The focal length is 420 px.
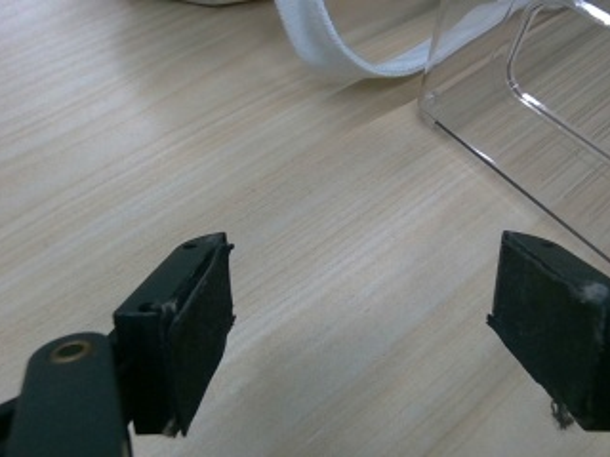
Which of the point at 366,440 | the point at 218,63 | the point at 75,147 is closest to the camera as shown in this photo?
the point at 366,440

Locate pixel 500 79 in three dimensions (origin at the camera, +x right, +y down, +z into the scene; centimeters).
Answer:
(9.0, -6.9, 18.5)

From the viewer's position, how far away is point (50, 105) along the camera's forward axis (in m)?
0.19

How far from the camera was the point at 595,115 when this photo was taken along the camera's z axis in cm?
17.2

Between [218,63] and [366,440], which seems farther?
[218,63]

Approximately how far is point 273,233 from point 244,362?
0.151ft

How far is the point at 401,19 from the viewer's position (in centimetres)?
21.1

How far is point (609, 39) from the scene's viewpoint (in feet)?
0.65

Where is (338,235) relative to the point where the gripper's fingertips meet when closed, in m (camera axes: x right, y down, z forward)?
(-0.005, -0.005, 0.036)

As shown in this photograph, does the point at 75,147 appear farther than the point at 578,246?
Yes

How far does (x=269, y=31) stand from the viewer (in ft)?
0.69

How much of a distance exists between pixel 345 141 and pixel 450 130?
0.04 metres

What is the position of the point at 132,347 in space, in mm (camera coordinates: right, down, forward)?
(-28, 19, 68)

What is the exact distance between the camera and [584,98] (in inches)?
6.99

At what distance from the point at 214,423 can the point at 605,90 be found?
0.21m

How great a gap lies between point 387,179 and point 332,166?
0.074ft

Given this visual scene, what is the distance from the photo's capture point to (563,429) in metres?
0.11

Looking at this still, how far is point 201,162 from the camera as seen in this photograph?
0.552 feet

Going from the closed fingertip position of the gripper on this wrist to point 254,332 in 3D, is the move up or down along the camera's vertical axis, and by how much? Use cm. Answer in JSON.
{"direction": "down", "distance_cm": 2.5}

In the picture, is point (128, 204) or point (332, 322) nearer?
point (332, 322)

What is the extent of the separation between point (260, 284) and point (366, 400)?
0.164 ft

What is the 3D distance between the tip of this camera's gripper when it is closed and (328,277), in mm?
30

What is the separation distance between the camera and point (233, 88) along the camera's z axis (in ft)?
0.62

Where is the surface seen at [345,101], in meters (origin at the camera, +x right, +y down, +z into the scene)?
(0.018, -0.056, 0.183)

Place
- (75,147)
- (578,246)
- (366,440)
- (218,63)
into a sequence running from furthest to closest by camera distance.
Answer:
1. (218,63)
2. (75,147)
3. (578,246)
4. (366,440)

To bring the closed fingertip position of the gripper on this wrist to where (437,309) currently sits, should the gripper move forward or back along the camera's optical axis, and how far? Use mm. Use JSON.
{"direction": "forward", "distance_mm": 20}

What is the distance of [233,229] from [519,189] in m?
0.11
